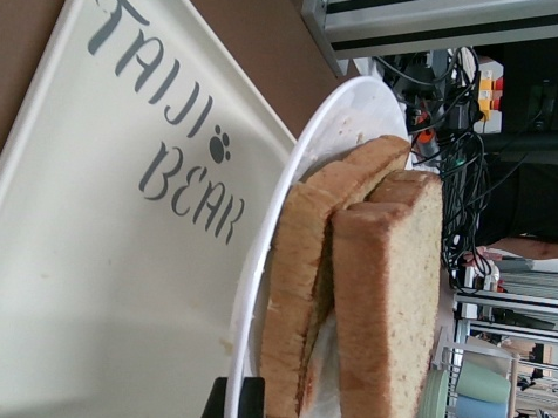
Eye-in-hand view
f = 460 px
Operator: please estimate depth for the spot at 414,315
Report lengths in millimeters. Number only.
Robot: 183
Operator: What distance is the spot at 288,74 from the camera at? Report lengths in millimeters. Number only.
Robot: 322
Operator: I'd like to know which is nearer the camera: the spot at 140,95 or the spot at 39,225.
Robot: spot at 39,225
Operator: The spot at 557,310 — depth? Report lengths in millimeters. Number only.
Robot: 1275
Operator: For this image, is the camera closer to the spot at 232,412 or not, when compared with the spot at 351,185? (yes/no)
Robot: yes
